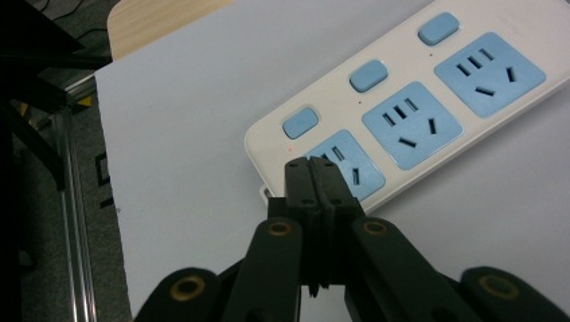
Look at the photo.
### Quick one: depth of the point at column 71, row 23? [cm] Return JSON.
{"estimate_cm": 139.5}

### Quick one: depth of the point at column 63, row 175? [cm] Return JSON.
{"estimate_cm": 109.3}

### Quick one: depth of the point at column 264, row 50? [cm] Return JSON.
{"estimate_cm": 20.8}

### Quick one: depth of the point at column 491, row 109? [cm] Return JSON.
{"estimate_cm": 13.0}

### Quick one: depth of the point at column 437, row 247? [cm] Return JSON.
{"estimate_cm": 14.7}

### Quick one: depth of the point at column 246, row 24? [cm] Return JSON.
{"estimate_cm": 21.8}

